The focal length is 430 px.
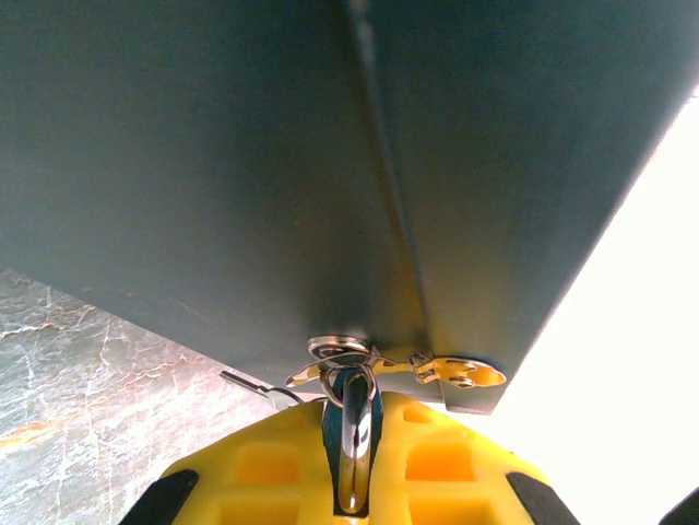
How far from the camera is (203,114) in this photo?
0.108 feet

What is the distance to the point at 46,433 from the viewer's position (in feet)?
0.40

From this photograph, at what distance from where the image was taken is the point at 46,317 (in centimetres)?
11.1

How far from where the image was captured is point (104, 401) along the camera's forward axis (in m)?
0.14

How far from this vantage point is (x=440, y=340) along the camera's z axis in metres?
0.07

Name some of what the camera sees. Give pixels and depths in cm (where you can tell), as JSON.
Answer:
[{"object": "teal padlock", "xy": [331, 421], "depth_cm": 7.8}, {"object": "hasp ring", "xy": [339, 350]}]

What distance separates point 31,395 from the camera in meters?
0.11

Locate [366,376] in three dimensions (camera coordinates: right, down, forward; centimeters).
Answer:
(0.4, 1.9, 7.3)

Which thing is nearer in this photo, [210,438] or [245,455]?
[245,455]

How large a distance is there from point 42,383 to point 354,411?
9.7cm

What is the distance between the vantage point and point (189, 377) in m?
0.17

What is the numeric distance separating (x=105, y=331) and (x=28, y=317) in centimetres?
2.4

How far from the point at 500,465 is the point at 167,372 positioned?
13.1 cm

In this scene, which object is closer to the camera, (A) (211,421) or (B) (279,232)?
(B) (279,232)

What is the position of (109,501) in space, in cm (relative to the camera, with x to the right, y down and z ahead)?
(-8.4, 8.5, 15.2)

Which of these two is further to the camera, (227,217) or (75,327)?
(75,327)

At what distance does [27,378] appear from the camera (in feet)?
0.37

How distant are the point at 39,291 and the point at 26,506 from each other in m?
0.07
